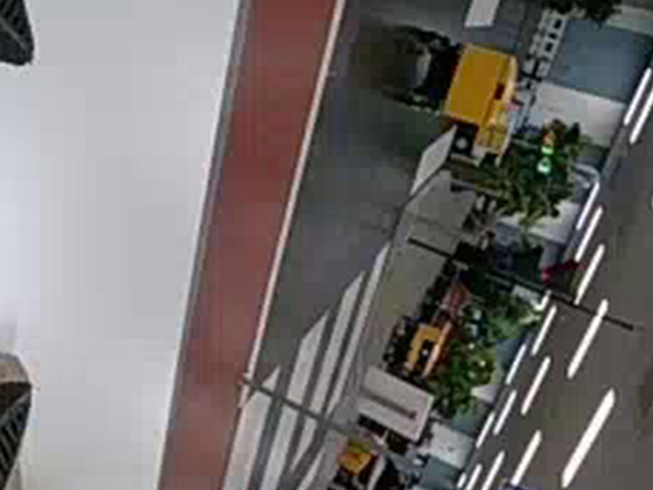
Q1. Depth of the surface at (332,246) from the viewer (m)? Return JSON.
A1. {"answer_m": 4.68}

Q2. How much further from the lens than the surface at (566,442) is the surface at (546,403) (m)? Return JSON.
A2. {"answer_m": 2.10}

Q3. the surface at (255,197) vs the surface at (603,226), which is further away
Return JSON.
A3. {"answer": "surface at (603,226)"}

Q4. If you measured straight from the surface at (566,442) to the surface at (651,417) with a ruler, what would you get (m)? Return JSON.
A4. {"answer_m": 2.66}

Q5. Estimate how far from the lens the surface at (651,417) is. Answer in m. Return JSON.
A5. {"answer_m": 5.36}

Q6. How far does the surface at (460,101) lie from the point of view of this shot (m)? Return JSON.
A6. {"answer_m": 4.66}

